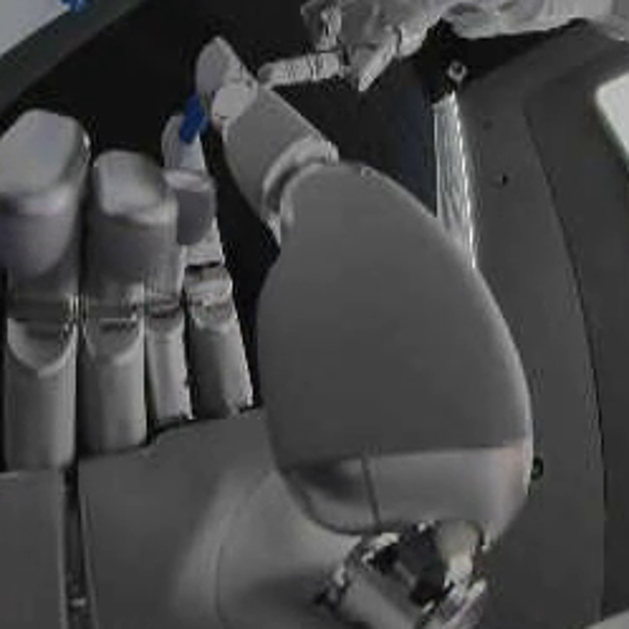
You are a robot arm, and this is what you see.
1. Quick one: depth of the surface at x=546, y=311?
The camera is 148 centimeters from the surface at x=546, y=311.
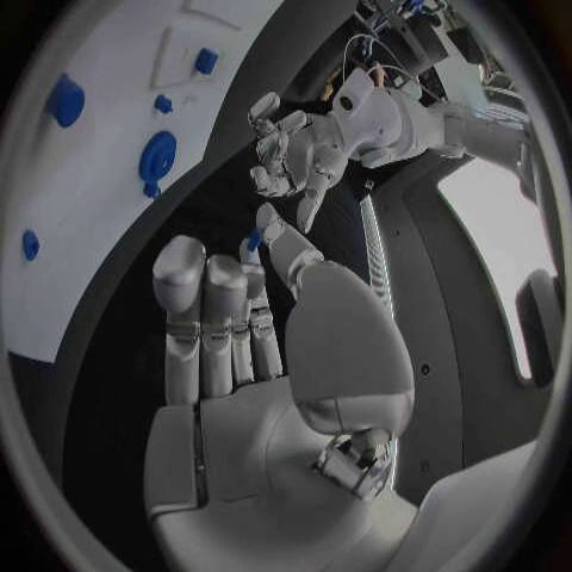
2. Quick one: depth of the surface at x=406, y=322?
The camera is 125 centimeters from the surface at x=406, y=322.
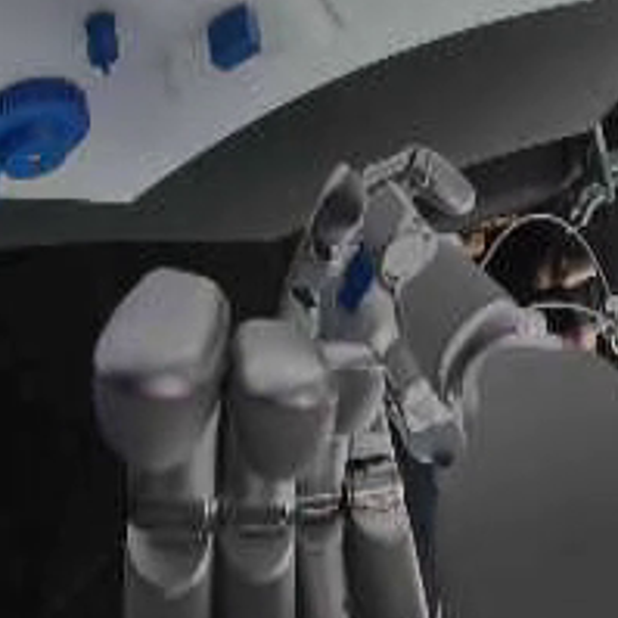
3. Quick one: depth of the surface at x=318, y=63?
The camera is 26 centimeters from the surface at x=318, y=63.
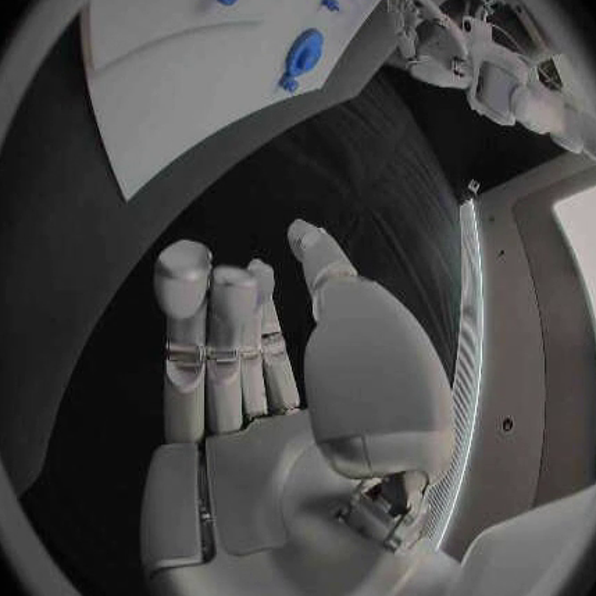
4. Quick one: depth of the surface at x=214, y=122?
The camera is 17 centimeters from the surface at x=214, y=122.
